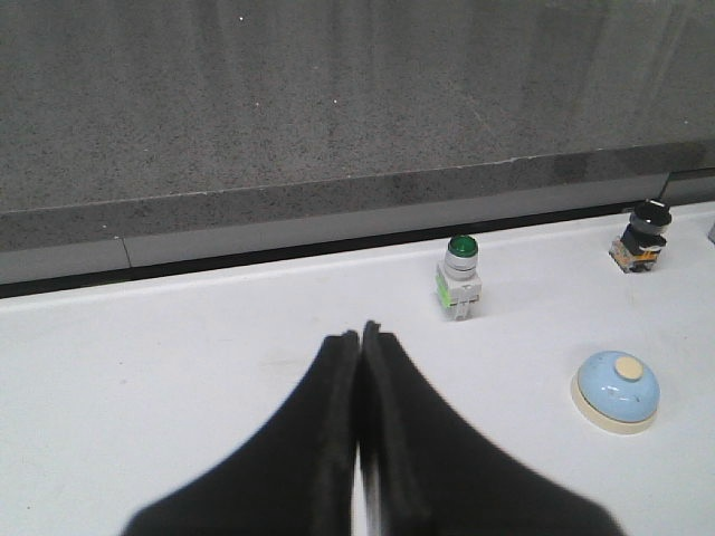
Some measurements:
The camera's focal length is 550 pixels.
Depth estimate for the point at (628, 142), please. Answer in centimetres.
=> about 55.8 centimetres
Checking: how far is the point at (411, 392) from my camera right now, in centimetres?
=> about 9.1 centimetres
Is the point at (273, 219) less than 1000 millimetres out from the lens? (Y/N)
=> Y
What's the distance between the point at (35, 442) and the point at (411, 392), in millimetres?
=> about 410 millimetres
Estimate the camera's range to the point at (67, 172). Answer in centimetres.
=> about 49.2 centimetres
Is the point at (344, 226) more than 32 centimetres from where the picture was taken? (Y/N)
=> Y
